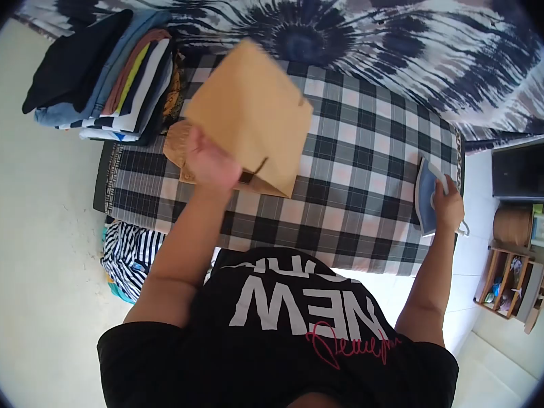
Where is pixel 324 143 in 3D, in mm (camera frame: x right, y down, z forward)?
(125, -145, 472)

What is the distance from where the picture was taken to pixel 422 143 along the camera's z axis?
47.5cm

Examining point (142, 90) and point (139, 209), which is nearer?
point (142, 90)

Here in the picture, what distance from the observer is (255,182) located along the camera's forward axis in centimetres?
45.9

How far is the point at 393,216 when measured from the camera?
0.475 metres

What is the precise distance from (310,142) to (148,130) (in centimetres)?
38.4

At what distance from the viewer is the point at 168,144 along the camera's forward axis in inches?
17.78

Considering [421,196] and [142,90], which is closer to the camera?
[142,90]

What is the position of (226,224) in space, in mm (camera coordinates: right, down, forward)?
(-105, 46, 469)

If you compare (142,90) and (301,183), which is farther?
(301,183)

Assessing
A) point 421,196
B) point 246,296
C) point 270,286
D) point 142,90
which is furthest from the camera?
point 421,196

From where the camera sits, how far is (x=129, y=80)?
0.273 metres

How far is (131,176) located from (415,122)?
817 millimetres

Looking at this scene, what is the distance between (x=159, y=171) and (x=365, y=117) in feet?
1.784

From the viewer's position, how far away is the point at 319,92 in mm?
468

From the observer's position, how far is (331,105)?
0.470 meters

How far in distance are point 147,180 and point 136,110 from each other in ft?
0.679

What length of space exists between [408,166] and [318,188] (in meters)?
0.276

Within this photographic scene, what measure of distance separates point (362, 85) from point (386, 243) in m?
0.432

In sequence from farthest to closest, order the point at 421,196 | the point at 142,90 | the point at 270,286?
the point at 421,196
the point at 142,90
the point at 270,286

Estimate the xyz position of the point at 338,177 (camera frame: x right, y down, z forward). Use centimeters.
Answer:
(15.5, -6.2, 47.1)

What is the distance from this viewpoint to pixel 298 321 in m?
0.207

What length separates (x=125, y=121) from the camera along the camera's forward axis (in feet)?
1.020
